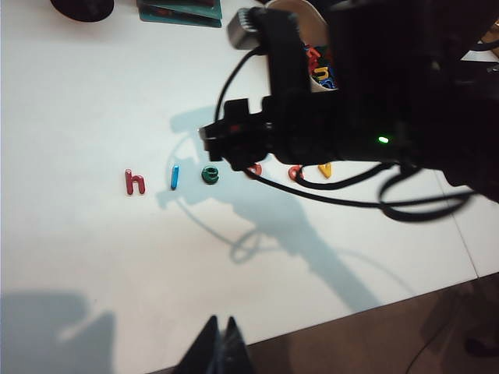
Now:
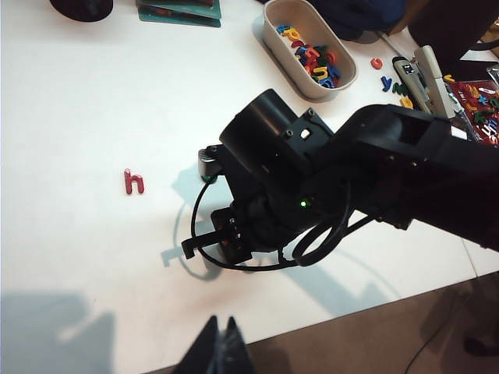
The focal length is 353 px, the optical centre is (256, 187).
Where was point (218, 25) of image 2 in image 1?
[219, 25]
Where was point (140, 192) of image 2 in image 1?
[141, 193]
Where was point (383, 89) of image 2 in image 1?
hidden
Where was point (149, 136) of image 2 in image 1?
[149, 136]
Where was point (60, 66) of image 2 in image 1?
[60, 66]
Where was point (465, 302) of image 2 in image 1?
[465, 303]
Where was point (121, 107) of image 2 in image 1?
[121, 107]
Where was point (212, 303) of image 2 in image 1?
[212, 303]
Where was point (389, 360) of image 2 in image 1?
[389, 361]
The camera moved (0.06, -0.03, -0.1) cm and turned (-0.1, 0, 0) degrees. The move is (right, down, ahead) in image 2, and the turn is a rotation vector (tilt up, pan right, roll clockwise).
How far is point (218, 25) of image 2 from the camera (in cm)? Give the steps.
Match in image 1: (219, 25)
Lens distortion: small
Without the rotation = (219, 25) rotated by (0.1, 0, 0) degrees = (219, 24)
Disparity in x = 219 - 218 = 1 px, too small to triangulate
Depth ~ 59.0 cm
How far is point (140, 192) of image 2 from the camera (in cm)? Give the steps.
Match in image 1: (141, 193)
Lens distortion: small
Without the rotation = (141, 193) rotated by (0.1, 0, 0) degrees = (141, 192)
Disparity in x = 141 - 140 = 1 px, too small to triangulate
Depth ~ 43.6 cm
